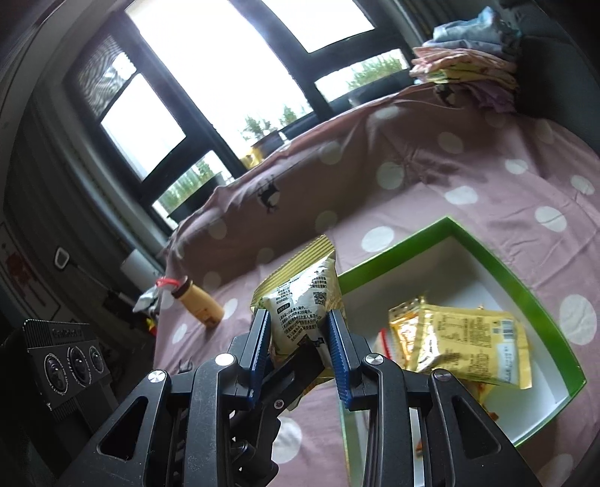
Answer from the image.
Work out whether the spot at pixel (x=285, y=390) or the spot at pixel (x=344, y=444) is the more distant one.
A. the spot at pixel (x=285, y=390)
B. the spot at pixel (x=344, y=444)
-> B.
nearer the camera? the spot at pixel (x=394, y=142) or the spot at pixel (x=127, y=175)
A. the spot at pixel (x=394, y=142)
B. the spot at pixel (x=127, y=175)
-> A.
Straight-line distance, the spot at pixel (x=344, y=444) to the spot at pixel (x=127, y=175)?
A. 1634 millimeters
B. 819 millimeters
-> A.
